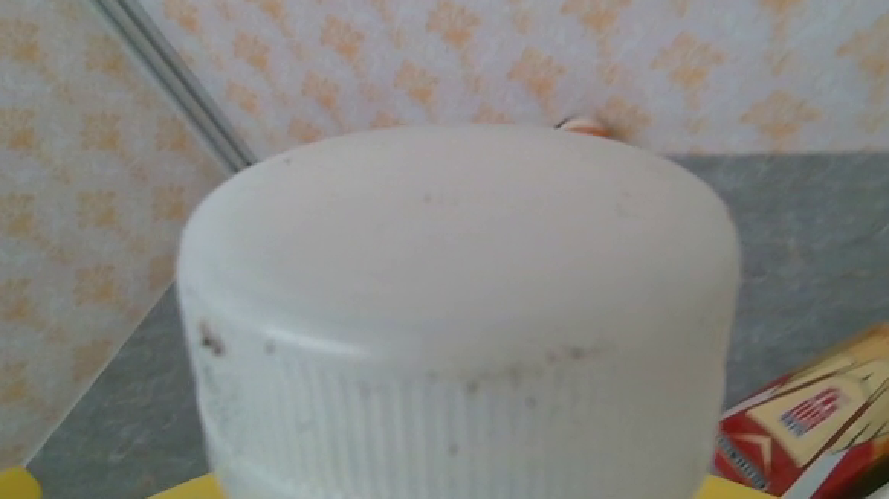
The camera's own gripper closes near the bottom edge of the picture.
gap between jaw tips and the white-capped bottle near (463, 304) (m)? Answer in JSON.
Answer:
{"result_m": 0.055}
